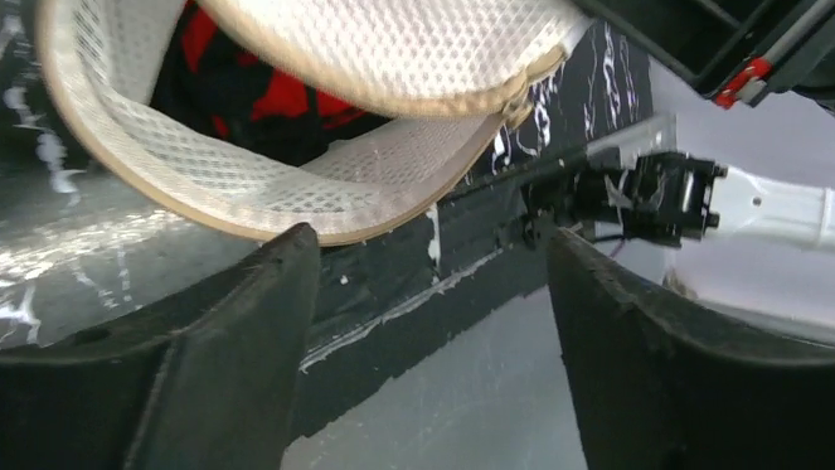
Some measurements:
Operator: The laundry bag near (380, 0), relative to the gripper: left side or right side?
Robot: left
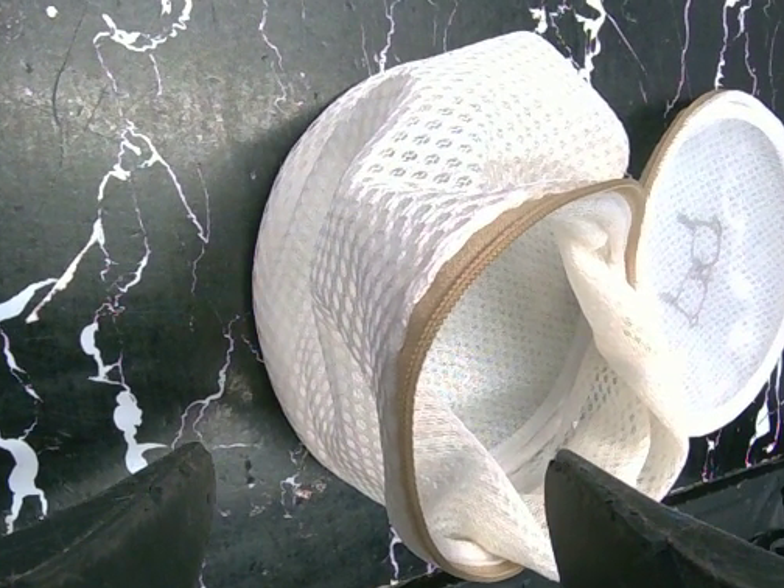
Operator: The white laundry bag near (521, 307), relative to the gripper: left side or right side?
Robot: right
